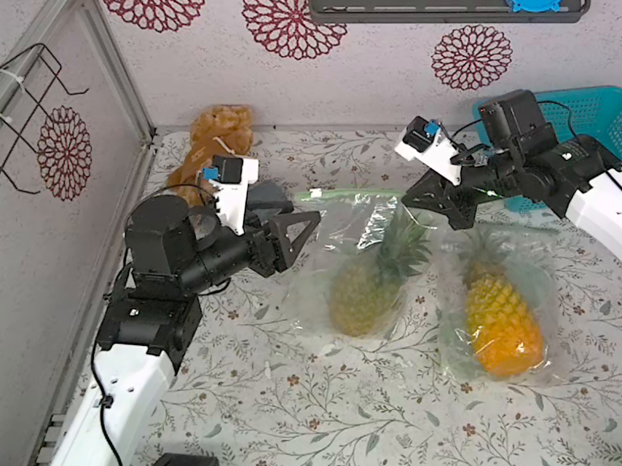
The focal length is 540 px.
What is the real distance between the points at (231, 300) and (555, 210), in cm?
62.0
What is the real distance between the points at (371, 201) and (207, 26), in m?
0.57
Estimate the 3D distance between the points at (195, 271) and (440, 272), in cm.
50.9
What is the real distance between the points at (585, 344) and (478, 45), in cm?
61.4
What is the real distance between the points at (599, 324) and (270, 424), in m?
0.58
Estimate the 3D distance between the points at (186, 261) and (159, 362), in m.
0.11
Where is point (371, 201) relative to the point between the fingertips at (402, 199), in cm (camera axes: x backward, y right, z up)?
1.5, -4.4, -0.1
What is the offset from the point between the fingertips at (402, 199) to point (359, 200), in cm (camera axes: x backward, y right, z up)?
2.3, -5.9, 0.0
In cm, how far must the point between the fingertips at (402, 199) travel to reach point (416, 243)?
8.3
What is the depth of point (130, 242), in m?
0.54
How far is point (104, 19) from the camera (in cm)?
104.6
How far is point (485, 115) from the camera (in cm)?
63.4
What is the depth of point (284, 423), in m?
0.84
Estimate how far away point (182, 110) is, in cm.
123.2
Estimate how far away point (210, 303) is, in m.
0.96
